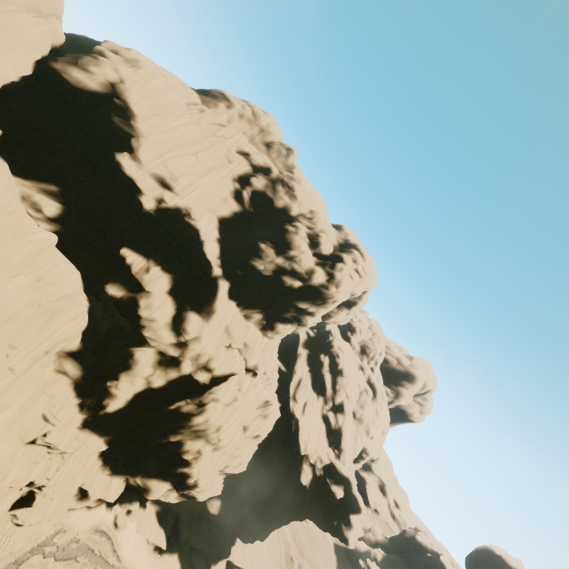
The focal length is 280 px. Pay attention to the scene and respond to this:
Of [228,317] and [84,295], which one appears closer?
[84,295]

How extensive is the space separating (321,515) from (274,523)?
6469 millimetres

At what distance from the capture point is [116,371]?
75.4 feet

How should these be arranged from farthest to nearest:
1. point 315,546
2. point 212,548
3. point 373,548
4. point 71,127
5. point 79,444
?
point 373,548 → point 315,546 → point 212,548 → point 71,127 → point 79,444

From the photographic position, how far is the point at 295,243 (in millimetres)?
31203

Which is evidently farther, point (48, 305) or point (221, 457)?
point (221, 457)

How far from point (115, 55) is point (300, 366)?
145 ft

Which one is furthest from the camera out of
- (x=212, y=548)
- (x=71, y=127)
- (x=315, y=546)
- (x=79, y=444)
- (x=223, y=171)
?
(x=315, y=546)

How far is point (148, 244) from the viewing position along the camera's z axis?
88.1ft

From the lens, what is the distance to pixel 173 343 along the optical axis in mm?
24859

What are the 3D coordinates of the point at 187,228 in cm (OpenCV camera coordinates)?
(-949, -542, 2773)

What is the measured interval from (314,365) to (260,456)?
55.1ft

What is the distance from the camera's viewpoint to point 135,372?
2303 centimetres

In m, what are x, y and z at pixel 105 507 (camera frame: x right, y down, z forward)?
(-16.32, 20.29, 25.92)

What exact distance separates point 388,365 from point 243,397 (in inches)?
2107

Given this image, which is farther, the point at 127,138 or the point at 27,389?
the point at 127,138

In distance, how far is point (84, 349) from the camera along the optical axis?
22828 mm

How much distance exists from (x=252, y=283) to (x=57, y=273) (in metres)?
16.3

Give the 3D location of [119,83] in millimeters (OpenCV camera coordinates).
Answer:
(-14411, -17596, 24859)

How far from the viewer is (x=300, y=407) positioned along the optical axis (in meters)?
42.2

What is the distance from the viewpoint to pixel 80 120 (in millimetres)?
25078

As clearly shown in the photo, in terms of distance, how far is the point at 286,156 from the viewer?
40406mm

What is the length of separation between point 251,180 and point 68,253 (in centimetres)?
2025
